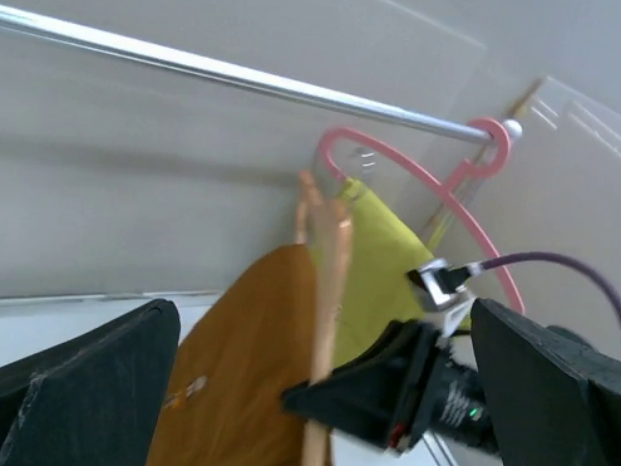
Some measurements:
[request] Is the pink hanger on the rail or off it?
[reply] On the rail
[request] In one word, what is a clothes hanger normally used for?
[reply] Hanging
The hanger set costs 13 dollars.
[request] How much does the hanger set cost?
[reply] 13 dollars
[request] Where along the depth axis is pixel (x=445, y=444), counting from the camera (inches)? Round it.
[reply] 35
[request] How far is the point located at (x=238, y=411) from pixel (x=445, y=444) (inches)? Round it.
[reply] 23
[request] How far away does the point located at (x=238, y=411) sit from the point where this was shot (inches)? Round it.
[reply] 18
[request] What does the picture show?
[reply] A robot gripper or hand-held gripper is near a metal rail with a pink hanger, with brown and yellow-green fabric and a black device in view.
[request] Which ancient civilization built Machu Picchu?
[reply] The Inca civilization built Machu Picchu.
